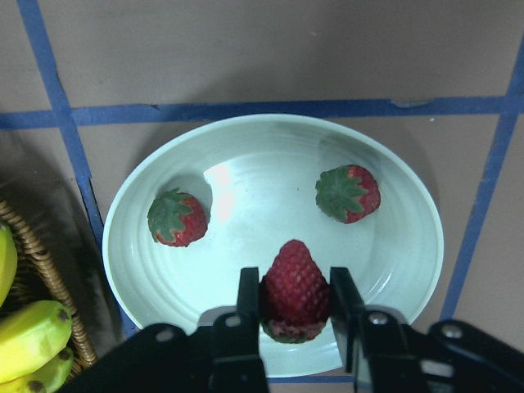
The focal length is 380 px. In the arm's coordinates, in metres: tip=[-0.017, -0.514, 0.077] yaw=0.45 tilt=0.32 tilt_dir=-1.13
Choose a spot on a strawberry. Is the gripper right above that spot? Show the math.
Strawberry: at (293, 298)
Where the gripper would land: (296, 288)
Error right in the image ≈ -0.001 m
Error up in the image ≈ 0.007 m (measured parallel to the ground, though from here the point appears below the landing spot)
Image right, in the arm's axes = (cos(yaw), sin(yaw)) = (cos(0.45), sin(0.45)) = (0.900, 0.435)
Image up, in the arm's axes = (-sin(yaw), cos(yaw)) = (-0.435, 0.900)
Move = error right · image right + error up · image up = -0.001 · (0.900, 0.435) + 0.007 · (-0.435, 0.900) = (-0.004, 0.006) m
New position = tip + move = (-0.017, -0.514) + (-0.004, 0.006) = (-0.021, -0.508) m
Length of the move = √((-0.004)² + 0.006²) = 0.007 m
Lined up (within 0.02 m)? 0.007 < 0.02, so yes
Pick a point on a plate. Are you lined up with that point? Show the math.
Plate: at (251, 168)
Where the gripper would land: (296, 288)
Error right in the image ≈ -0.021 m
Error up in the image ≈ 0.020 m
Image right, in the arm's axes = (cos(yaw), sin(yaw)) = (cos(0.45), sin(0.45)) = (0.900, 0.435)
Image up, in the arm's axes = (-sin(yaw), cos(yaw)) = (-0.435, 0.900)
Move = error right · image right + error up · image up = -0.021 · (0.900, 0.435) + 0.020 · (-0.435, 0.900) = (-0.028, 0.009) m
New position = tip + move = (-0.017, -0.514) + (-0.028, 0.009) = (-0.045, -0.505) m
Length of the move = √((-0.028)² + 0.009²) = 0.029 m
Lined up (within 0.02 m)? 0.029 ≥ 0.02, so no
